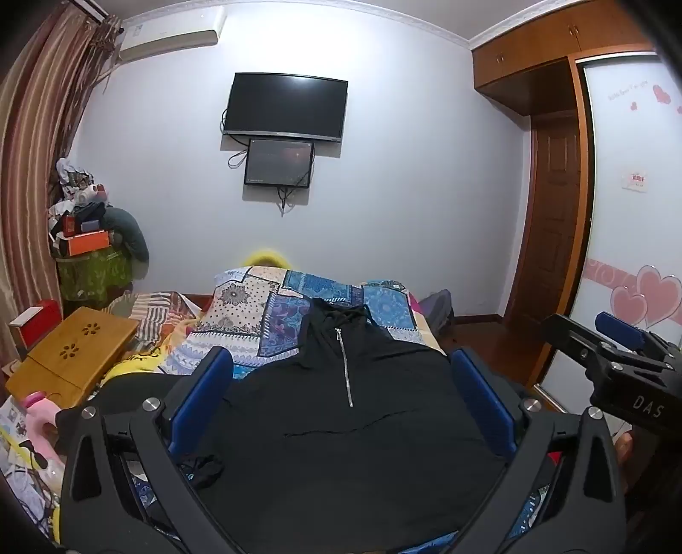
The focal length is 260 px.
Between the patchwork bedspread @ (273, 307) and the wall-mounted television @ (284, 105), which is at greater depth? Answer in JSON.
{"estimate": "wall-mounted television"}
What is the depth value of the short silver zip @ (345, 367) (cm)? Answer in JSON.
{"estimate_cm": 52.9}
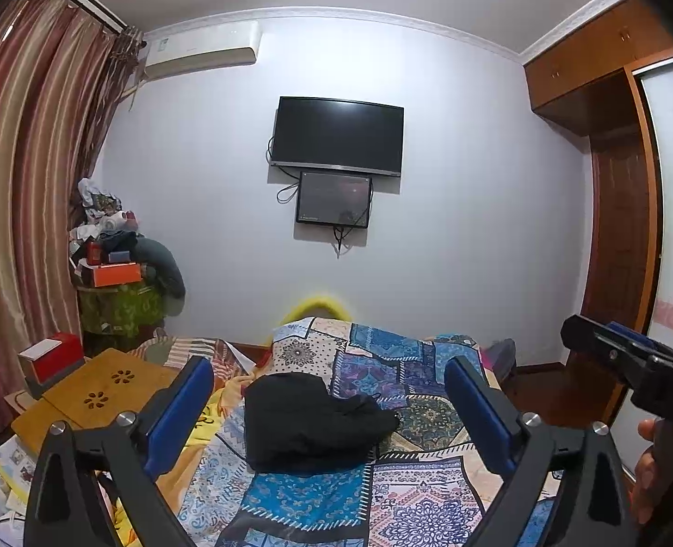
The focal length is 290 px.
Between the TV @ (337, 136) and the black garment @ (310, 420), which is at greater depth? Answer in JSON.
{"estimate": "TV"}
What is the depth value of the wooden lap desk @ (97, 393) (cm)? Answer in JSON.
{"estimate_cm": 52.1}
